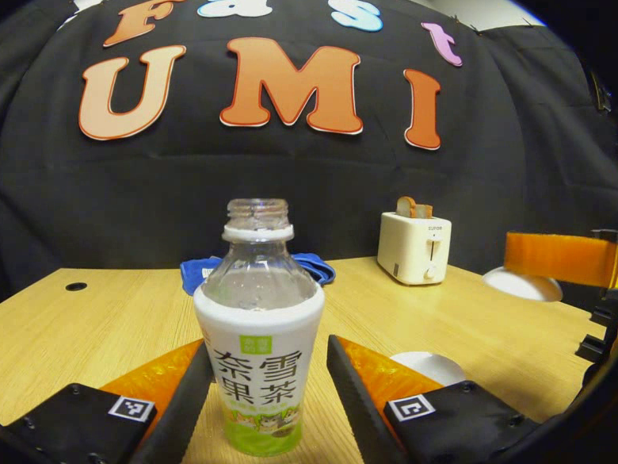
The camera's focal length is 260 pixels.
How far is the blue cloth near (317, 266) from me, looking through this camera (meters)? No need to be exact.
0.55
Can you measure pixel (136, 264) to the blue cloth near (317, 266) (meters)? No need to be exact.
0.45
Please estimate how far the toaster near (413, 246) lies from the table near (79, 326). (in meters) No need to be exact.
0.64
